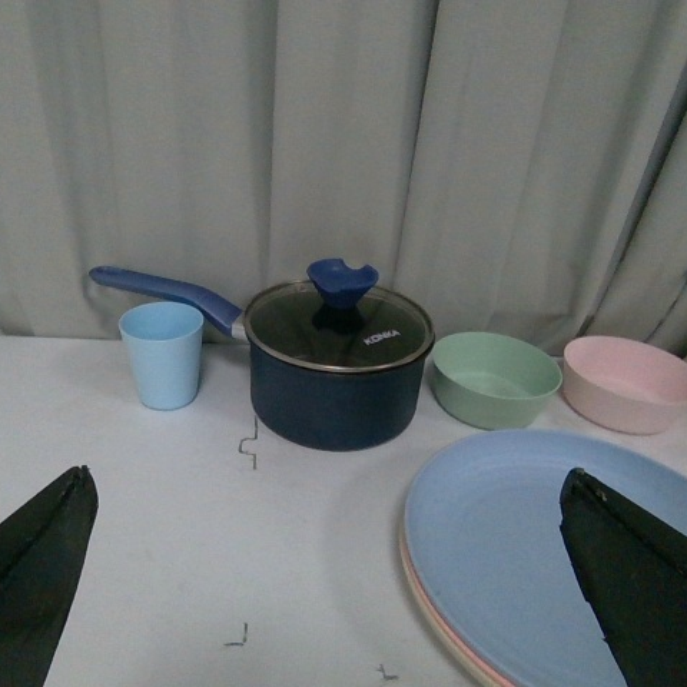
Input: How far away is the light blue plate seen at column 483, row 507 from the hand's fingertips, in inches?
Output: 14.8
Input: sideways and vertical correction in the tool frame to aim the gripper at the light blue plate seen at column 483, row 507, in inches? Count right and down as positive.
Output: (6.2, 9.7)
